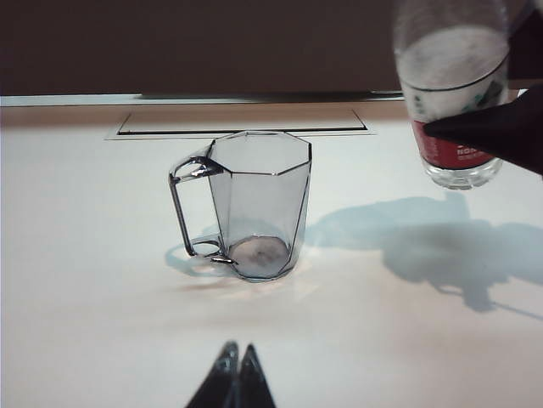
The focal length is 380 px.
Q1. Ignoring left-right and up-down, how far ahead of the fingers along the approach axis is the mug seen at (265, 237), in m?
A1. 0.177m

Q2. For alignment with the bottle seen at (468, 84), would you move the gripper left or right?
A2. right

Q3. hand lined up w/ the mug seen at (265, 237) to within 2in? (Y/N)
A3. N

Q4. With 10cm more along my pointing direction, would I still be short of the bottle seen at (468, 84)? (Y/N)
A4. Y

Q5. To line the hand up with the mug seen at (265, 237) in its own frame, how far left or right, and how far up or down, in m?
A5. left: 0.003m; down: 0.082m

